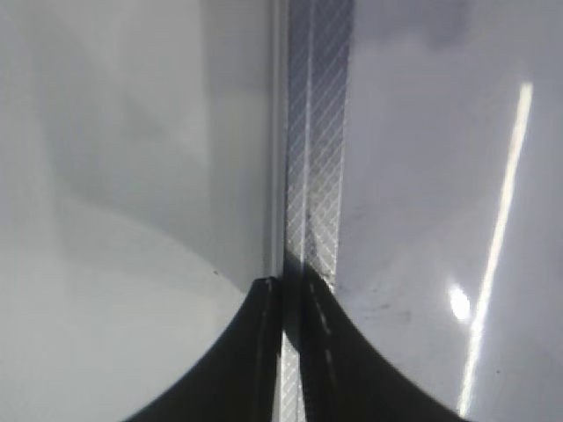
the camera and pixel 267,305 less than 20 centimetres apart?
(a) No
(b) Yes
b
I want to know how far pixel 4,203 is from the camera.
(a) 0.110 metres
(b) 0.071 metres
a
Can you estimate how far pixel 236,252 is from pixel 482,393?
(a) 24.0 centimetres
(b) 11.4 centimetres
b
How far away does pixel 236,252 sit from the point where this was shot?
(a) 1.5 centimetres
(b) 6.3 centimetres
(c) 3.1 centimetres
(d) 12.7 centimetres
d
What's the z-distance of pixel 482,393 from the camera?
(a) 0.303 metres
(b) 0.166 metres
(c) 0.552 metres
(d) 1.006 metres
b
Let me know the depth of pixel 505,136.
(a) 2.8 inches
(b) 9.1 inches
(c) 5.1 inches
c
